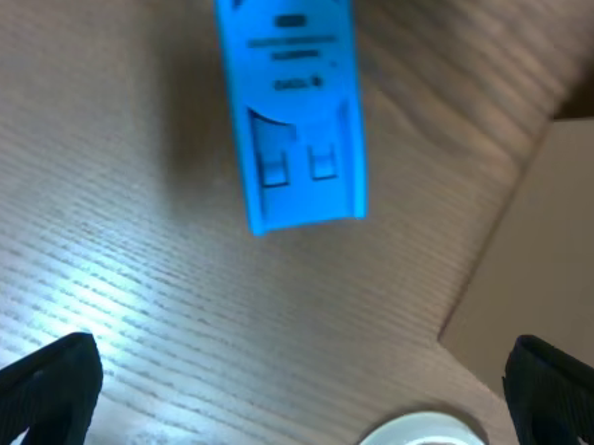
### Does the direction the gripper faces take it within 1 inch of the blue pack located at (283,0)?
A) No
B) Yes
A

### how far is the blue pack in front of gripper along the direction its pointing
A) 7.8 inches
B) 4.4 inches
B

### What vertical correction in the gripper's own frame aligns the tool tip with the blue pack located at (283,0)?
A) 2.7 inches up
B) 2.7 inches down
A

